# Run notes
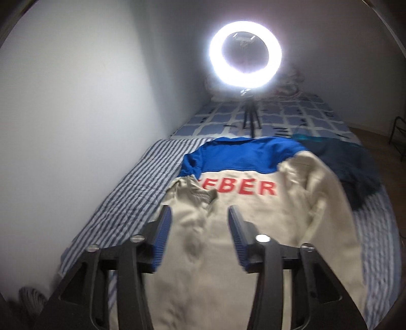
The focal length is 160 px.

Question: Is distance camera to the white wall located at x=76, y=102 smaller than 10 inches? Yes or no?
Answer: no

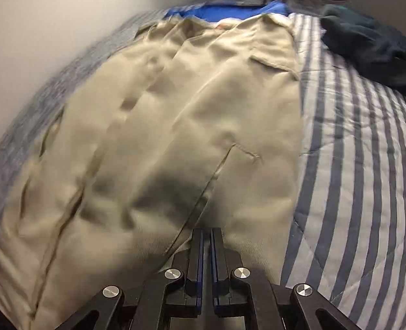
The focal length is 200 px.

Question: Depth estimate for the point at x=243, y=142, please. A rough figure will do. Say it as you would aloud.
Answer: seven inches

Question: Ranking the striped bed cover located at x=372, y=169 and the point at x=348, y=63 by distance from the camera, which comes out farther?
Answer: the point at x=348, y=63

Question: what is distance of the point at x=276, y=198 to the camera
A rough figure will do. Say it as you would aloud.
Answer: six inches

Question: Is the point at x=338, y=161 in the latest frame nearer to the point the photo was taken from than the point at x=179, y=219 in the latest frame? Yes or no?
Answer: no

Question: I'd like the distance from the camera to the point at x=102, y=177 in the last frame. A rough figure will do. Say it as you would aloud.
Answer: six inches

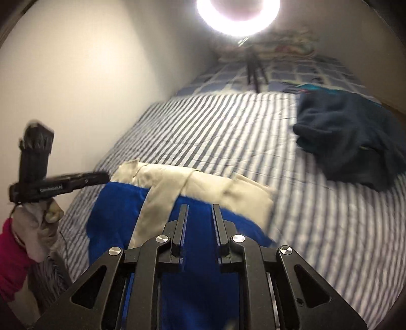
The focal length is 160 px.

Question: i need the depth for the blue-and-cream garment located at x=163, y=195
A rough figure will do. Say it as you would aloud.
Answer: eight inches

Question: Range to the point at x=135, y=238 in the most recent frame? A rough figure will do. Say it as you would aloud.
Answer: seven inches

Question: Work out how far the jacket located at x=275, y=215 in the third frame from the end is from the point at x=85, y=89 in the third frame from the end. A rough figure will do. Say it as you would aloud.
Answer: twenty-nine inches

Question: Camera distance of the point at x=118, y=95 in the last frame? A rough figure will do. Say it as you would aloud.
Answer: twenty inches

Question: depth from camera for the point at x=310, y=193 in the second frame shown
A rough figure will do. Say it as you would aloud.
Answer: six inches

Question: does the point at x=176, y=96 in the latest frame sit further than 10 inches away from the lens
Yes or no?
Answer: yes

